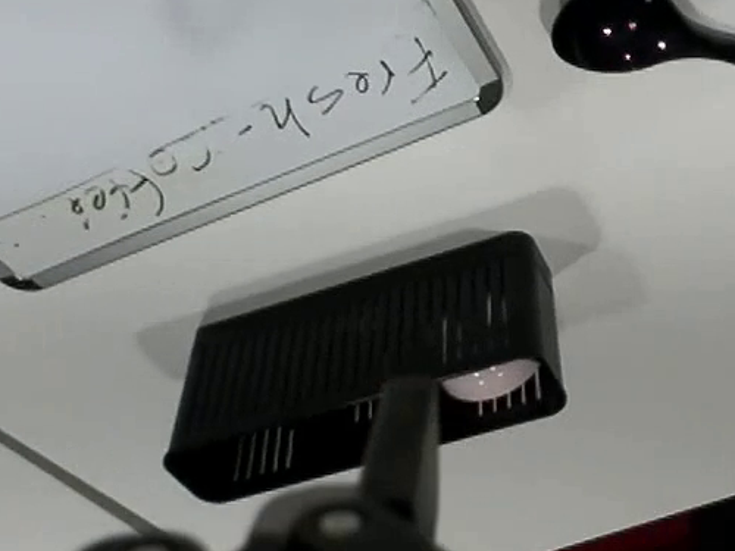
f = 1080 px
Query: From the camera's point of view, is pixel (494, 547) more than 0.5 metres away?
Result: Yes.
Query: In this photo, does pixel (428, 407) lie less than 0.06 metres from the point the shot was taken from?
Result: No.
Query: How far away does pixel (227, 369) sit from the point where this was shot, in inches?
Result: Somewhere near 28.6 inches.
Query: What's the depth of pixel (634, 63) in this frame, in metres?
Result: Looks like 0.570 metres.
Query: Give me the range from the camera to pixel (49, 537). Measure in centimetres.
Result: Looks like 99.5 centimetres.
